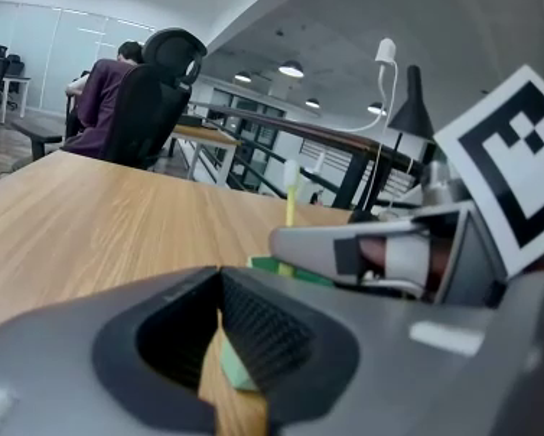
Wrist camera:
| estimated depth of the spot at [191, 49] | 55.1 centimetres |
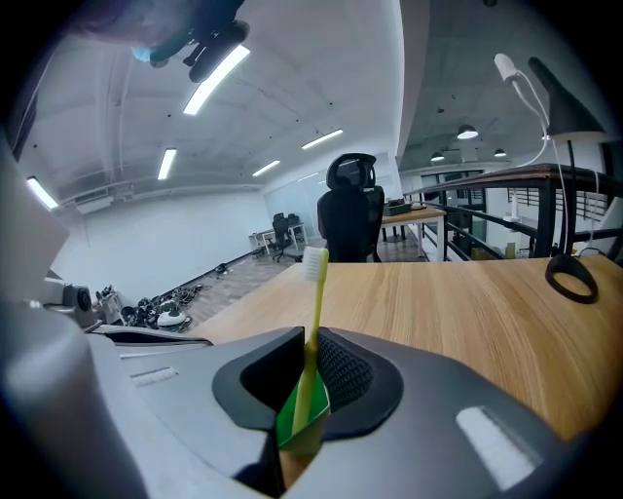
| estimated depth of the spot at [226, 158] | 391.1 centimetres |
